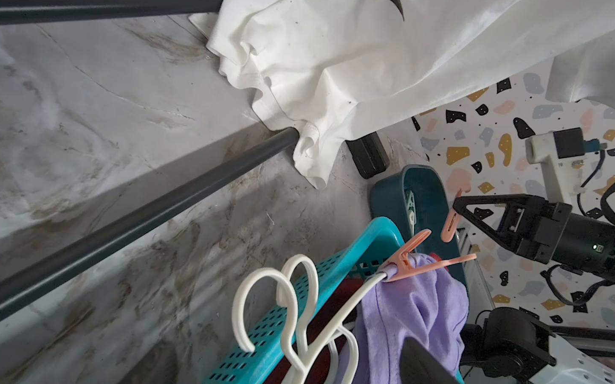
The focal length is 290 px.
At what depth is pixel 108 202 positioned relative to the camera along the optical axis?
8.44 inches

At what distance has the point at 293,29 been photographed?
1.112 ft

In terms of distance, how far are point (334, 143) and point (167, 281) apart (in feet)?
0.911

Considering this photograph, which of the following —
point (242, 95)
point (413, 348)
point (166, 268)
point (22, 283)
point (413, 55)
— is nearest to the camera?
point (413, 348)

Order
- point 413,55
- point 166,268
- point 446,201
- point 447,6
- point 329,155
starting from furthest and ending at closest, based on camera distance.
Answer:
point 446,201
point 329,155
point 413,55
point 447,6
point 166,268

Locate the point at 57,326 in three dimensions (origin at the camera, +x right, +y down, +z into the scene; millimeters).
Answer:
(-167, 84, 179)

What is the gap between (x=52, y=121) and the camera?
19.9 centimetres

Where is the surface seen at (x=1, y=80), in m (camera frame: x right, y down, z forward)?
(-0.211, -0.072, 0.183)

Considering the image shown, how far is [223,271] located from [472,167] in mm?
648

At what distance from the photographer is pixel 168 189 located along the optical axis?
248mm

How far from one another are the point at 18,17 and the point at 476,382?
837 mm

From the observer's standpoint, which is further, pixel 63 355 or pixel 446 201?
pixel 446 201

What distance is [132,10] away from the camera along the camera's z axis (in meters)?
0.237

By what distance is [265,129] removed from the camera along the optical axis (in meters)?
0.346

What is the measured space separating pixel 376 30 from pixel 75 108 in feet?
0.991

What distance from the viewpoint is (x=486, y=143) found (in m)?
0.669

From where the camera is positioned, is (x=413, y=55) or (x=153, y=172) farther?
(x=413, y=55)

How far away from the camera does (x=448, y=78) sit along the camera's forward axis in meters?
0.310

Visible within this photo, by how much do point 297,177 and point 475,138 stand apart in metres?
0.507

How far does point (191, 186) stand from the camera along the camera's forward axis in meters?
0.238

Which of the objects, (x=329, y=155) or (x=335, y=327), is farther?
(x=329, y=155)

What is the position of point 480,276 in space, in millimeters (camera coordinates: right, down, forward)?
(446, 207, 772)

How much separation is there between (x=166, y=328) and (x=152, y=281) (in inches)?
1.46
